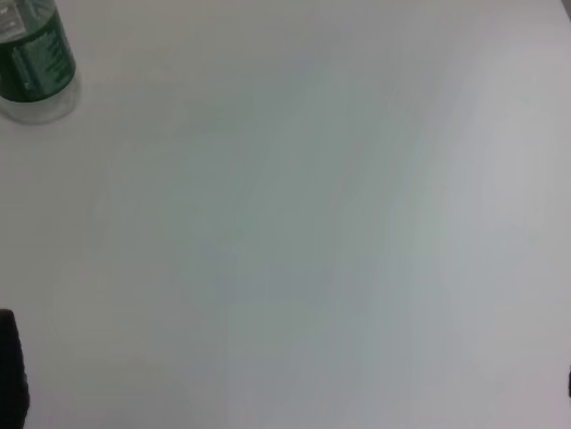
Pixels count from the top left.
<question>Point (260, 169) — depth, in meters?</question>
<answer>0.438 meters</answer>
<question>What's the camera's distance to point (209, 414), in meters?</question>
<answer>0.338 meters</answer>
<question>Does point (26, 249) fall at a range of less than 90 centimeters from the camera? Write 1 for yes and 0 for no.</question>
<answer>1</answer>
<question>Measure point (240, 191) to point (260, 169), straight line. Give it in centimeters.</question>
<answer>2.3 centimeters</answer>
